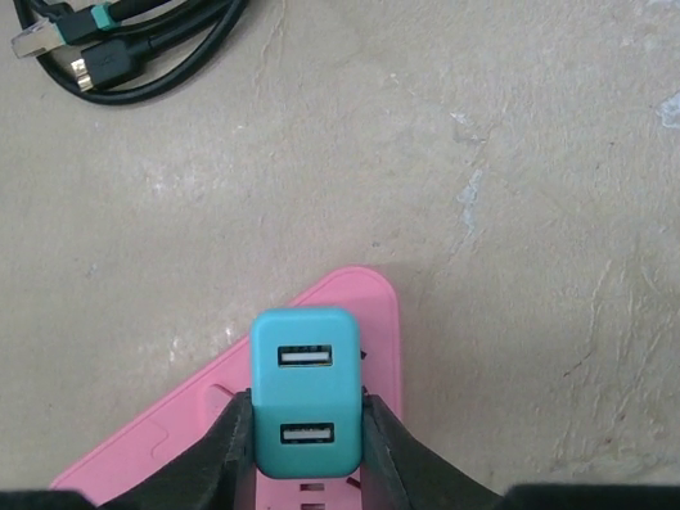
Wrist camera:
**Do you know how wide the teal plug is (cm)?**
2.6 cm

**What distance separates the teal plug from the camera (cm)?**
12.9 cm

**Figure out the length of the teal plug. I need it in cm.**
4.0 cm

